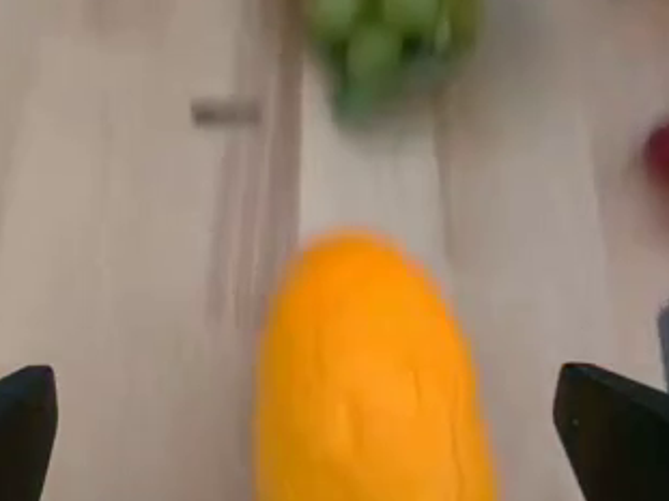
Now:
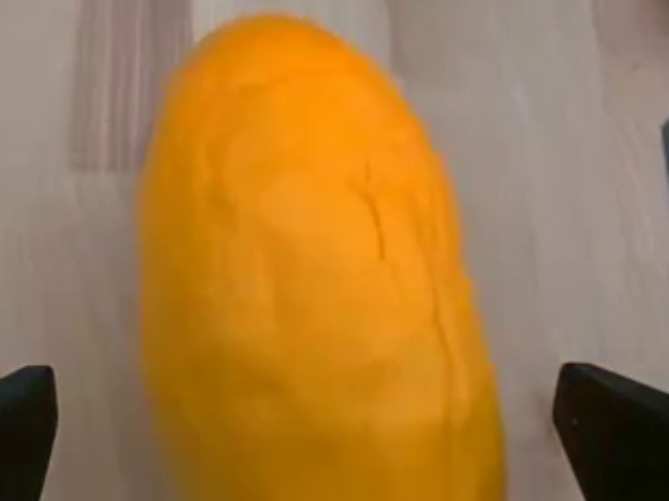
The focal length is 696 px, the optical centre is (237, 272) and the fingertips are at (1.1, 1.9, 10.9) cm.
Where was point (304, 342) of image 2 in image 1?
[366, 460]
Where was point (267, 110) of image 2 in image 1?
[349, 306]
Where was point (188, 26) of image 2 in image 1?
[296, 228]
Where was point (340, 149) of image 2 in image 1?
[397, 335]
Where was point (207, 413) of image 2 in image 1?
out of view
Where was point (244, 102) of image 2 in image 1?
[333, 300]
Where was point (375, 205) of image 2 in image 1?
[417, 374]
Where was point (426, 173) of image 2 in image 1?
[455, 356]
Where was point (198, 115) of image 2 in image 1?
[305, 305]
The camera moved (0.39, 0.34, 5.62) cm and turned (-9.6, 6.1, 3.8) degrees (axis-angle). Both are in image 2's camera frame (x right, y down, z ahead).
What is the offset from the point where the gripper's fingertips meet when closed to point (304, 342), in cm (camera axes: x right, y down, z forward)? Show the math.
Same point in image 1: (366, 460)
Lens distortion: small, but the parallax is too slight for a reliable depth
Depth by eye ~ 8.6 cm
Right of the camera = (x - centre x) * depth / focal length = (304 - 237) * 8.6 / 696 = 0.8 cm
Down from the camera = (y - centre y) * depth / focal length = (342 - 272) * 8.6 / 696 = 0.9 cm
From the fingertips = (right, down, depth) - fingertips = (0.8, 0.9, 8.6) - (1.1, 1.9, 10.9) = (-0.3, -1.0, -2.3) cm
Is that point where the fingertips would close? maybe
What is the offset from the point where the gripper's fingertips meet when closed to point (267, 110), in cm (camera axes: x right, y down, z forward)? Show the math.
Same point in image 1: (349, 306)
Lens distortion: small
With the camera's turn undone = (349, 306) rotated by (9.6, -6.1, -3.8) degrees = (272, 184)
Shift in y = 184 - 110 = 74 px
Pixels from centre = 184 - 272 = -88 px
Depth = (focal length * move down - pixels from centre * move ahead) / shift = (696 * 0.34 - (-88) * 5.62) / 74 = (236.64 - (-494.56)) / 74 = 731.2 / 74 = 9.9 cm
Right of the camera = (x - centre x) * depth / focal length = (267 - 237) * 9.9 / 696 = 0.4 cm
Down from the camera = (y - centre y) * depth / focal length = (110 - 272) * 9.9 / 696 = -2.3 cm
From the fingertips = (right, down, depth) - fingertips = (0.4, -2.3, 9.9) - (1.1, 1.9, 10.9) = (-0.7, -4.2, -1.0) cm
Is that point where the fingertips would close? no
